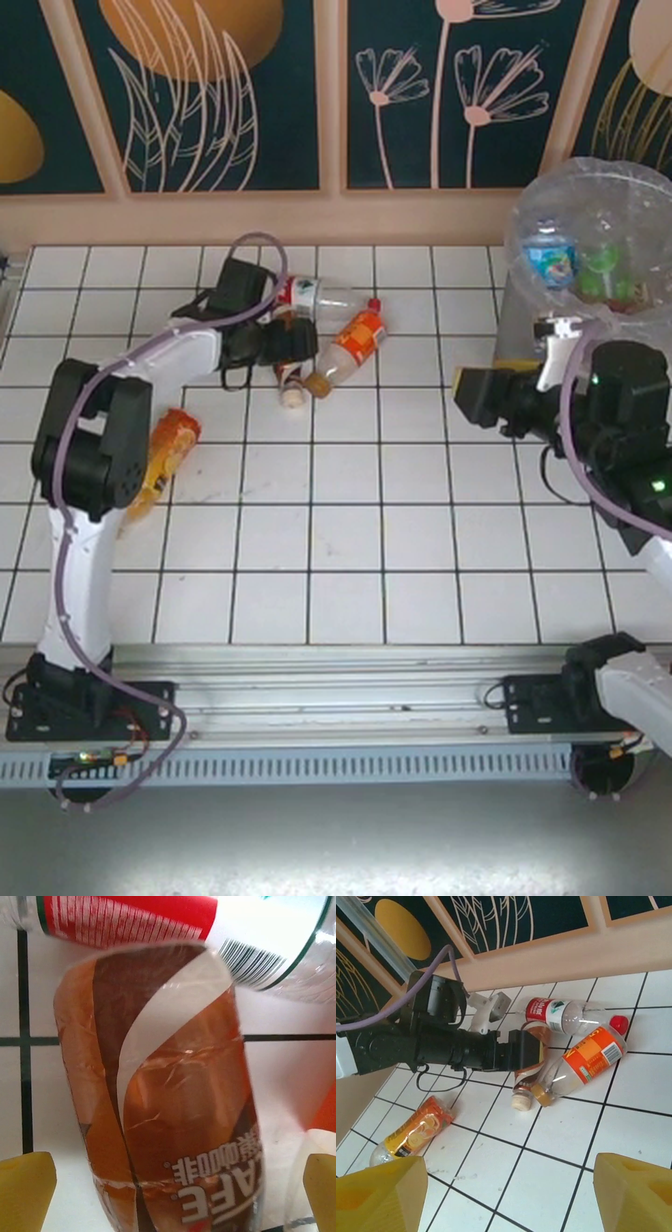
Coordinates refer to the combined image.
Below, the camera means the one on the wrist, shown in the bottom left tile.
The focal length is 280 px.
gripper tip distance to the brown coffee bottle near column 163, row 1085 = 4 cm
